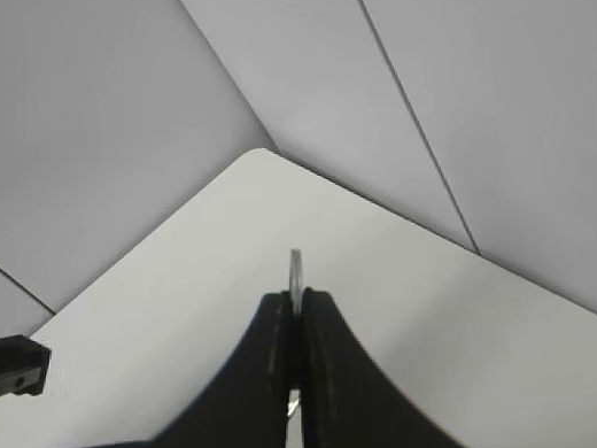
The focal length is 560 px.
From the camera's point of view, how much farther is the spot at pixel x=49, y=85 than the spot at pixel x=540, y=340?
a. 48 centimetres
b. 9 centimetres
c. 28 centimetres
d. 16 centimetres

c. 28 centimetres

What depth does the camera see the spot at pixel x=344, y=43 at?
a. 24 centimetres
b. 16 centimetres
c. 37 centimetres

c. 37 centimetres

the depth at the spot at pixel x=432, y=71?
a. 31 centimetres
b. 219 centimetres
c. 114 centimetres
d. 60 centimetres

a. 31 centimetres

If I'm looking through this camera, how far away is the spot at pixel x=348, y=12?
a. 34 centimetres
b. 12 centimetres
c. 20 centimetres

a. 34 centimetres

At what distance from the camera does the spot at pixel x=486, y=377 appear?
a. 74 centimetres
b. 36 centimetres

b. 36 centimetres

How far is the spot at pixel x=556, y=215 from where the picture was taken?
a. 18 centimetres
b. 31 centimetres

b. 31 centimetres

